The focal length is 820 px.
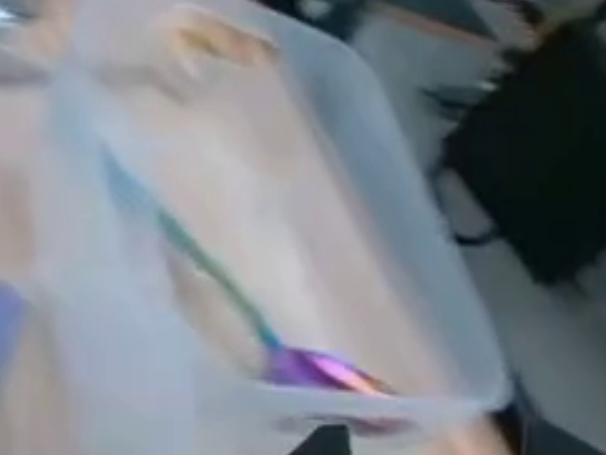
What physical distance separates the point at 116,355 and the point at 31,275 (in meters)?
0.043

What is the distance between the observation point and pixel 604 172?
2.207 metres

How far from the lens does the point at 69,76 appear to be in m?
0.397

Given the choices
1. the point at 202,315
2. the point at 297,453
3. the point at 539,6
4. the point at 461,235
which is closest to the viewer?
the point at 297,453

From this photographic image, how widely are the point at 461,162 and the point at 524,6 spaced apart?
74.47 inches

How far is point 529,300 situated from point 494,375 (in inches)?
79.36

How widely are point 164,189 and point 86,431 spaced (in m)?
0.138

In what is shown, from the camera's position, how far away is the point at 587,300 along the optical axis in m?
2.524

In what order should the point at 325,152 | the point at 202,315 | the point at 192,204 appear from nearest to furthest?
the point at 202,315
the point at 192,204
the point at 325,152

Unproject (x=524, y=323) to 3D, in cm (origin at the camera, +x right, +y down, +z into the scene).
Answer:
(60.9, 26.2, 219.0)

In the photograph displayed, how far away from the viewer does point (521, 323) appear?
218.1 centimetres

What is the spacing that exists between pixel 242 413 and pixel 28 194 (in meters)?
0.132

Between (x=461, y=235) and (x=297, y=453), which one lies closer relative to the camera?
(x=297, y=453)

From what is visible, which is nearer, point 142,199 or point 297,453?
point 297,453

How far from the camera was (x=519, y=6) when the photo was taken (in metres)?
4.036

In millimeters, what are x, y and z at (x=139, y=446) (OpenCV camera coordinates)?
(-57, 77, 286)

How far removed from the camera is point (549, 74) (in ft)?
7.420

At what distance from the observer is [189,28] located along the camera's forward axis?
484 millimetres

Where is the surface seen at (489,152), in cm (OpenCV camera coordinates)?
(55.0, -21.9, 239.9)

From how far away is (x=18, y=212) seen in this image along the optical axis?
1.067ft

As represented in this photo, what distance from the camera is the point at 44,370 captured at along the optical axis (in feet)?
0.930

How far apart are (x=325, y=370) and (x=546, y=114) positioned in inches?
82.48

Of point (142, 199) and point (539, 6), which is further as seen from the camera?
point (539, 6)
